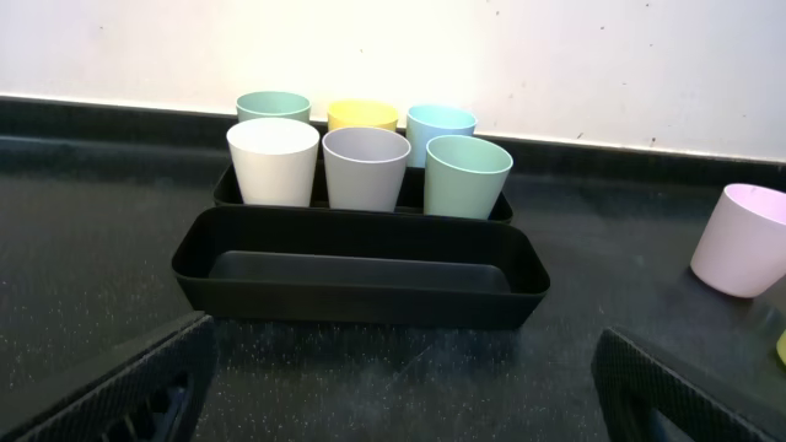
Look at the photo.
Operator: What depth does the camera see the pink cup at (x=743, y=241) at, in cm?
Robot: 35.8 cm
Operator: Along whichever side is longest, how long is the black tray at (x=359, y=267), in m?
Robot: 0.270 m
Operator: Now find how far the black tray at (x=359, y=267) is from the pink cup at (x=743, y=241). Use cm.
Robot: 34.9 cm
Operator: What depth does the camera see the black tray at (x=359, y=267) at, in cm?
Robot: 34.7 cm
